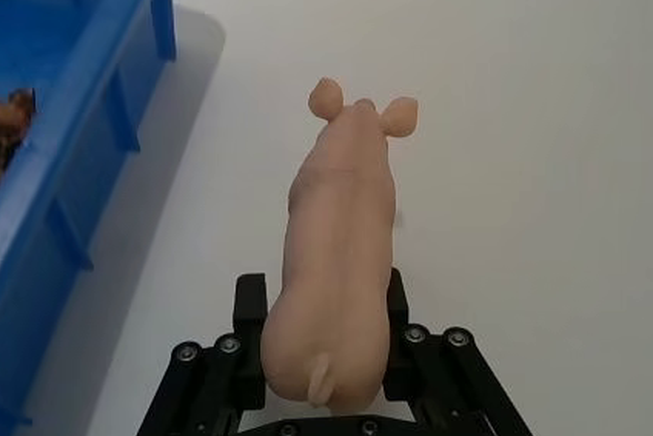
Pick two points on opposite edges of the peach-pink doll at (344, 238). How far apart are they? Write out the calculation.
Actual size ≈ 8.3 cm
Opposite edges: (313, 406), (371, 100)
Apparent size = sqrt((371 - 313)^2 + (406 - 100)^2) = 311 px
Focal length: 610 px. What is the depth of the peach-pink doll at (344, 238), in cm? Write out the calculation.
Depth = focal length * actual size / apparent size = 610 * 8.3 / 311 = 16.3 cm
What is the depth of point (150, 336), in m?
0.188
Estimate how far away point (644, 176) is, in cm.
24.6
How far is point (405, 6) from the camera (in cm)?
29.1
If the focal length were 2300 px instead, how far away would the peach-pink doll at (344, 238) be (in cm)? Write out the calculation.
Depth = focal length * actual size / apparent size = 2300 * 8.3 / 311 = 61.4 cm
